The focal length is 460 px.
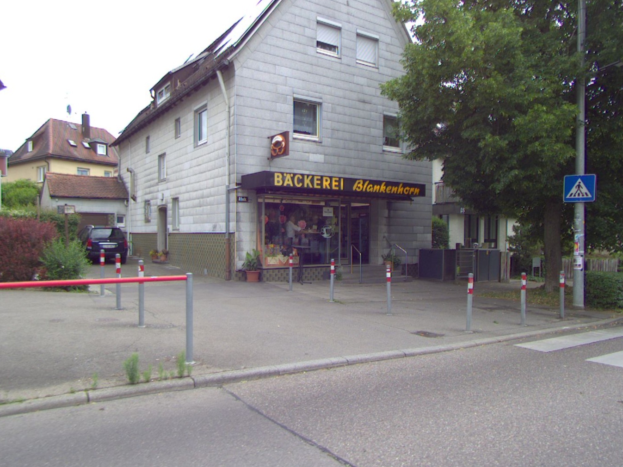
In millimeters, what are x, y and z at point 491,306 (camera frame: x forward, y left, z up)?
(10675, -4021, -1578)

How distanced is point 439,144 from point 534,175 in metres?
2.34

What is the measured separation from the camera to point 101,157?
38643 mm

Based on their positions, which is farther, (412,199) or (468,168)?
(412,199)

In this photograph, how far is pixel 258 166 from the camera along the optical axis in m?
13.9

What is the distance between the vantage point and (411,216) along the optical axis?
18.2m

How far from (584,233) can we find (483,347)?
810 centimetres

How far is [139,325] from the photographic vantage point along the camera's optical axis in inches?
259

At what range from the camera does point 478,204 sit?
15.8m

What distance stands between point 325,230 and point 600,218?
25.9 feet

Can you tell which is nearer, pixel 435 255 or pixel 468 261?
pixel 435 255

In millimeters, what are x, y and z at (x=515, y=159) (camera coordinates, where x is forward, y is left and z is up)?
(10779, -4547, 1594)

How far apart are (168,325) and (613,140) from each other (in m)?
11.0

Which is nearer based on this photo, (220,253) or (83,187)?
(220,253)

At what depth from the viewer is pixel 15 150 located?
124 feet

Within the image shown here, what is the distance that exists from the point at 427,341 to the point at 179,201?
40.7 feet

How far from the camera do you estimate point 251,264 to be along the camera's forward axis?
44.4 feet

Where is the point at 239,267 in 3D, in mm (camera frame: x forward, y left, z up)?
(13657, 2209, -989)

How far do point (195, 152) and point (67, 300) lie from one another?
8.39 metres

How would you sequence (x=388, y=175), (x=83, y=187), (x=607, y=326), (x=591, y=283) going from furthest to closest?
1. (x=83, y=187)
2. (x=388, y=175)
3. (x=591, y=283)
4. (x=607, y=326)

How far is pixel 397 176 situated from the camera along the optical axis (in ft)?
58.1

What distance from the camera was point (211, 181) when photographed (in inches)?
572

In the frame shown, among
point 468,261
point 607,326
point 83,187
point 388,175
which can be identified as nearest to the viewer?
point 607,326
